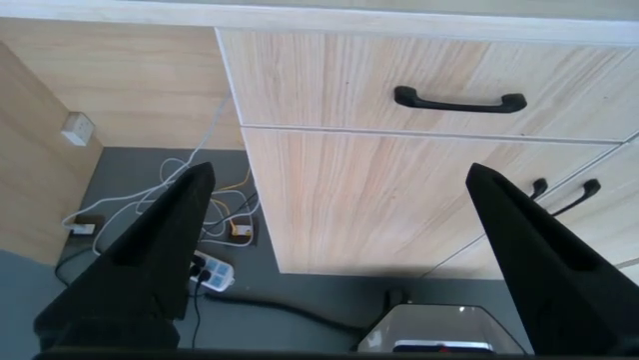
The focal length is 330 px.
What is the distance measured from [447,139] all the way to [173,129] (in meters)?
0.909

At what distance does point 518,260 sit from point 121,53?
0.952 m

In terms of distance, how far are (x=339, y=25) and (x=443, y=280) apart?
0.922m

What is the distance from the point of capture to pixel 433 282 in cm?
99.6

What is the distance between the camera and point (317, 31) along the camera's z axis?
0.261 m

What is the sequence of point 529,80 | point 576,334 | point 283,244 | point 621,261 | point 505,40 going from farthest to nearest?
point 621,261 > point 283,244 > point 529,80 > point 505,40 > point 576,334

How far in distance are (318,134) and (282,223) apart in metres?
0.276

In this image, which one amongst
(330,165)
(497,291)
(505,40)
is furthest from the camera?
(497,291)

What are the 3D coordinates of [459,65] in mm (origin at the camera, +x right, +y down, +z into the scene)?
(122, -103, 291)

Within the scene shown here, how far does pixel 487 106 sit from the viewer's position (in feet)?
1.035

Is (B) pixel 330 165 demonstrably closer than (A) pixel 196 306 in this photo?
Yes

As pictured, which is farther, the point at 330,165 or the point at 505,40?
the point at 330,165

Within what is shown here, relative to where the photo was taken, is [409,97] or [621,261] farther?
[621,261]

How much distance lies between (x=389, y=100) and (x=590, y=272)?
27.1cm

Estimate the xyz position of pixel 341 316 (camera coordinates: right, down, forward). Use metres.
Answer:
(0.062, 0.376, 0.945)

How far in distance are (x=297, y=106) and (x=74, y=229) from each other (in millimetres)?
978

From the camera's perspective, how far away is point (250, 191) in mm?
1080

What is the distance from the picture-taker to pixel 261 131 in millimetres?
376

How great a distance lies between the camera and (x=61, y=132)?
37.50 inches

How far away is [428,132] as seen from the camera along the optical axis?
14.74 inches

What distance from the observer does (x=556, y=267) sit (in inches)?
3.23

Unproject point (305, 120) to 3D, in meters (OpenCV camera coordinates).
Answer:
(-0.016, -0.068, 0.358)

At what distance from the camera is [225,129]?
41.10 inches
